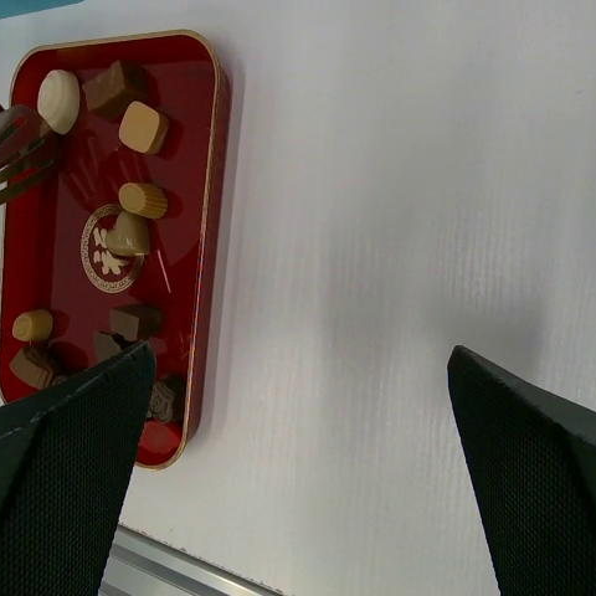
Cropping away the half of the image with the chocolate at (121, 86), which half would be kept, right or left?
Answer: right
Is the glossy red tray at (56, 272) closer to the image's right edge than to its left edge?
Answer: no
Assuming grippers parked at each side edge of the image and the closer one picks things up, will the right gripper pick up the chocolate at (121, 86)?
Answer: no
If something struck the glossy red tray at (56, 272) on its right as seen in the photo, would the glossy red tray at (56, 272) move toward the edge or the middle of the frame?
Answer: the edge
